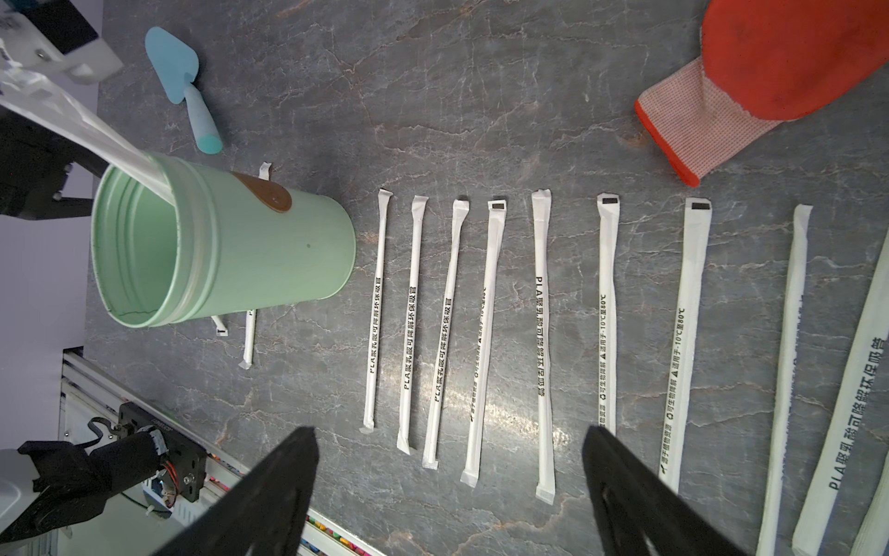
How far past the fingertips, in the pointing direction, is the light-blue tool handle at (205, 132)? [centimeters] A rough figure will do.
33
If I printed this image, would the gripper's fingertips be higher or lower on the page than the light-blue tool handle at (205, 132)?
lower
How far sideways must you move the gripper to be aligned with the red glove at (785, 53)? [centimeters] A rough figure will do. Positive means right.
+20
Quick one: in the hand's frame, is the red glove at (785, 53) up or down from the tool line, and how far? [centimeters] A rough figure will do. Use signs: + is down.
-11
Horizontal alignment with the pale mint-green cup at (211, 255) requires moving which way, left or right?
left
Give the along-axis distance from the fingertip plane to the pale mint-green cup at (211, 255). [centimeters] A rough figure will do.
11
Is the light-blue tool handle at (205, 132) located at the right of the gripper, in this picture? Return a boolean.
false
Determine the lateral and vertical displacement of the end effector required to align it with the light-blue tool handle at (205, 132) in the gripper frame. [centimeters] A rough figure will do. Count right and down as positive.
[-29, -6]
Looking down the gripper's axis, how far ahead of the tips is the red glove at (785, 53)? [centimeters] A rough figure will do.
16
